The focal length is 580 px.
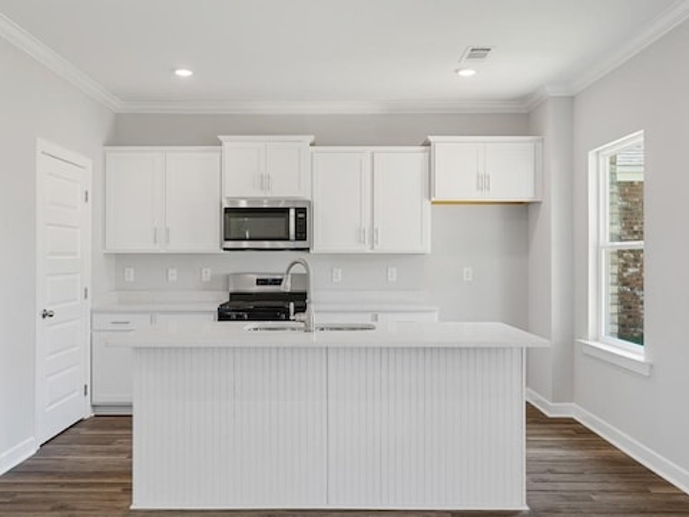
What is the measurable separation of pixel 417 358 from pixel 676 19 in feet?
7.74

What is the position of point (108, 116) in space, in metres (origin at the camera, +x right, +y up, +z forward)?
(-2.03, 1.22, 4.93)

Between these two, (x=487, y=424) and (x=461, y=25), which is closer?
(x=487, y=424)

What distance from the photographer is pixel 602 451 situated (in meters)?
3.75

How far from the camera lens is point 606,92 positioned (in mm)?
4063

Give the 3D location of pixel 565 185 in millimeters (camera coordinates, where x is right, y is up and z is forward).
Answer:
(1736, 575, 4604)

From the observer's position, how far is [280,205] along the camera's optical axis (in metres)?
4.77

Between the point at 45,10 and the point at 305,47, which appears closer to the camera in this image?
the point at 45,10

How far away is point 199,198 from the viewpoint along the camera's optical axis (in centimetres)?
483

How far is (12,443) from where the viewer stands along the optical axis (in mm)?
3437

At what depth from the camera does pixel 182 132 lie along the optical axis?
5.14 meters

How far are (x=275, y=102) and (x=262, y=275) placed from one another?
151 centimetres

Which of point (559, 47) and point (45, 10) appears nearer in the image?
point (45, 10)

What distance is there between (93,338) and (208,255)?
3.85ft

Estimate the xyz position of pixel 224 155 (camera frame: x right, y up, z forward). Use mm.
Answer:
(-992, 849, 4753)

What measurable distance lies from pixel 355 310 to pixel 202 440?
2121mm

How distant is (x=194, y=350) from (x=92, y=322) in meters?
2.13

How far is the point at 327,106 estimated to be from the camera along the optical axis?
5.11 metres

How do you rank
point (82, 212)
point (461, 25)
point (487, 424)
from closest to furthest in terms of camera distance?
point (487, 424)
point (461, 25)
point (82, 212)

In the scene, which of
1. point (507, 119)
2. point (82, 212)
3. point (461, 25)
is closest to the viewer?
point (461, 25)

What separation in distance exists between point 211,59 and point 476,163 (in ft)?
7.41

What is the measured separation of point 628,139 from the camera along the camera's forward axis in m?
3.82

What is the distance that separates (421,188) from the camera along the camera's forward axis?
487 centimetres
